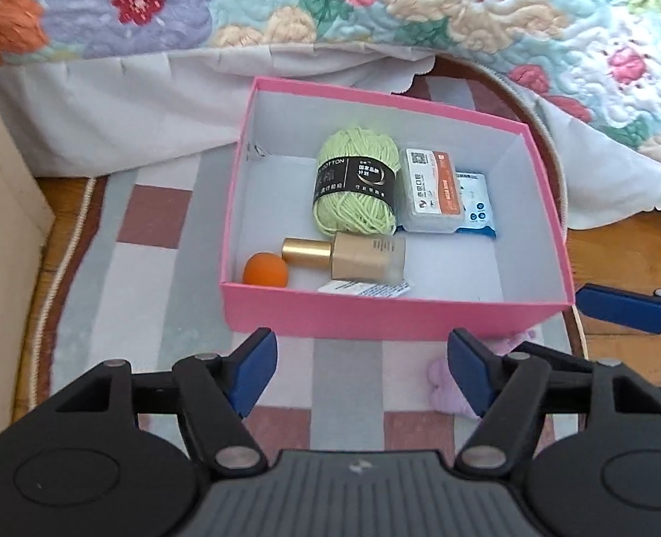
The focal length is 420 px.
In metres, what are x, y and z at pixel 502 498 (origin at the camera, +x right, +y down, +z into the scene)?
(0.024, 0.034, 0.051)

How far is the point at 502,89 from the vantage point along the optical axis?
14.85 inches

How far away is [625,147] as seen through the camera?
358 mm

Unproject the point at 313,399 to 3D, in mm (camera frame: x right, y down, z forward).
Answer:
(-15, 109, 339)

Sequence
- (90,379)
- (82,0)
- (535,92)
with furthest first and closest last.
(535,92), (82,0), (90,379)

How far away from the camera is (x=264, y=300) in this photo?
0.28 m

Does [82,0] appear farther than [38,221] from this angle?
No

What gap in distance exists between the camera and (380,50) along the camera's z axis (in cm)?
37.9

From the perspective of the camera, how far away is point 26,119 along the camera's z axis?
0.984 feet

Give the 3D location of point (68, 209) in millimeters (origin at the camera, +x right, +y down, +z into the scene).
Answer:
(-270, -55, 366)

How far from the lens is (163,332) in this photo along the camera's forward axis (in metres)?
0.34

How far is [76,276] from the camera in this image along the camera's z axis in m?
0.34

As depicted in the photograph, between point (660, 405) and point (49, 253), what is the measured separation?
444 mm

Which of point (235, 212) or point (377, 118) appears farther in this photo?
point (377, 118)

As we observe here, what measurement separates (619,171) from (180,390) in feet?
1.58

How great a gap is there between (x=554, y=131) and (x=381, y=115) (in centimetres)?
19.0

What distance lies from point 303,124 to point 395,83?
0.405 feet

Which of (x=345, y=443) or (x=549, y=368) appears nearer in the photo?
(x=549, y=368)

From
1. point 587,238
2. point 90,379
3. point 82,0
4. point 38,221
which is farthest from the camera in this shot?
point 587,238

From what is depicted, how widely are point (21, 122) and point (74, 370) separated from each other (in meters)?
0.23

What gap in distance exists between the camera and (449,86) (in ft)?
1.43

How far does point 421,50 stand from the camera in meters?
0.38

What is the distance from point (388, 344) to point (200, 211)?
8.60 inches
